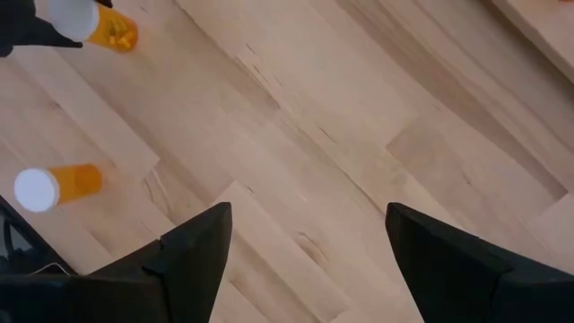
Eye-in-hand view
Which way along the left-right axis of the frame is the white cap at (37, 187) from the hand? -> left
camera frame: the location of the bottle at (86, 21) relative to the white cap at (37, 187), as left/right, up/down, forward/back distances? Report lengths in cm. -> 6.9 right; 15.0 up; 2.8 back
